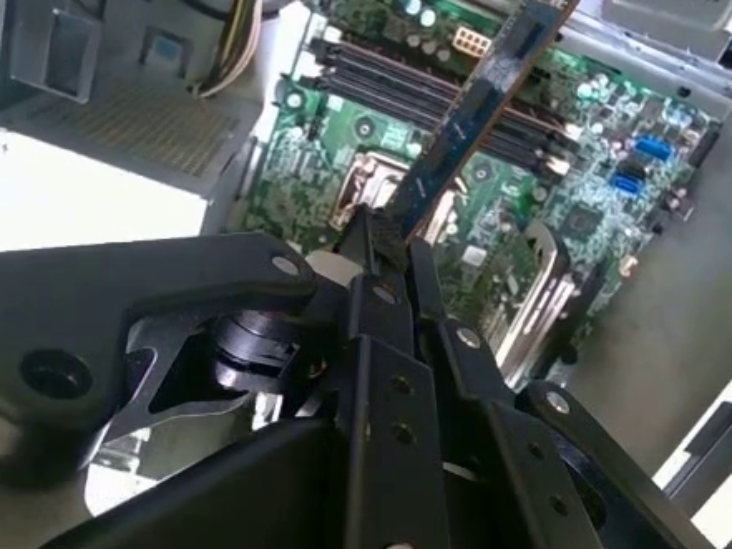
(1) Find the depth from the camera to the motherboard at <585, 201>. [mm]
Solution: About 403 mm.
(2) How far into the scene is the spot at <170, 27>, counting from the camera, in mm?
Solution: The camera is 367 mm from the spot at <170, 27>.
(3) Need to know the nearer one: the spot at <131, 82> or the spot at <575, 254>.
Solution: The spot at <131, 82> is closer.
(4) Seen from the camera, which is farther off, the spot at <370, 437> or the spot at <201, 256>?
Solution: The spot at <201, 256>, by depth.
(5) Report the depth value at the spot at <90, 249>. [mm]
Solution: About 87 mm.
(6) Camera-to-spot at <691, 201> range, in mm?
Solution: The spot at <691, 201> sits about 388 mm away.
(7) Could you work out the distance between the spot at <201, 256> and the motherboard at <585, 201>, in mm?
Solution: Somewhere around 345 mm.
